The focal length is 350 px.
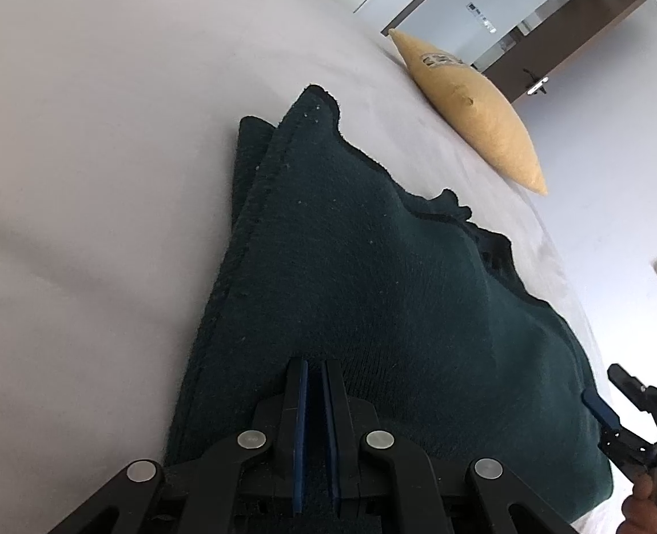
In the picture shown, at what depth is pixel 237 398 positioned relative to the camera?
0.311 ft

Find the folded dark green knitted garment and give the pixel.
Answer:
(375, 282)

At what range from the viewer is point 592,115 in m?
1.624

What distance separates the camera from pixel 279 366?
0.356ft

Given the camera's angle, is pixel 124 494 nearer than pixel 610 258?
Yes

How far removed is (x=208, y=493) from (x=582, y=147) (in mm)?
2381

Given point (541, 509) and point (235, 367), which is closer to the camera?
point (541, 509)

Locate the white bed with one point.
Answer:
(32, 169)

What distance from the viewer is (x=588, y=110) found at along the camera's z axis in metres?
1.657

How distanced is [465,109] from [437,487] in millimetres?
718

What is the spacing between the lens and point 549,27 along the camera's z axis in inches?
76.46

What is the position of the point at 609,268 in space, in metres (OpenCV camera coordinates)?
(1.404, -0.009, 1.355)

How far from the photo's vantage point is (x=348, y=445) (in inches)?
2.93

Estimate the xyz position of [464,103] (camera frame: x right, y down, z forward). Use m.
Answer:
(0.274, -0.327, 0.617)

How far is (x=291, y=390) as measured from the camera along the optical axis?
9.5cm

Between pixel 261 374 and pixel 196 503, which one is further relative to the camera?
pixel 261 374

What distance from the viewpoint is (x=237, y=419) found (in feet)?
0.300

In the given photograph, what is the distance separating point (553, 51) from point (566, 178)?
1047 millimetres

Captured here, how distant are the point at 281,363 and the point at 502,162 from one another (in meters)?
0.832
